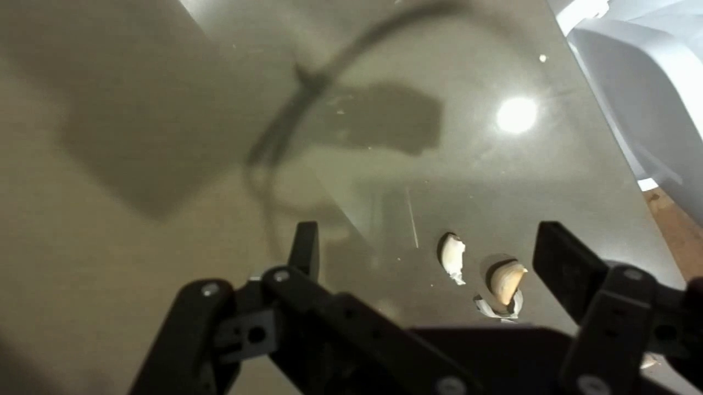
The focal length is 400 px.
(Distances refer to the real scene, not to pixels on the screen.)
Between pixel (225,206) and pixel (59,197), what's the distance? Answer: 0.118 metres
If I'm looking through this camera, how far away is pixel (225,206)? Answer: 0.277 metres
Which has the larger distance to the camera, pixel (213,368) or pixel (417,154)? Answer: Pixel (417,154)
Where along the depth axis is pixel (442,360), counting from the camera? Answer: 0.075 metres
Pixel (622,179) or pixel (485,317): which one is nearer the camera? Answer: Pixel (622,179)
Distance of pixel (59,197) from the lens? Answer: 0.283 metres
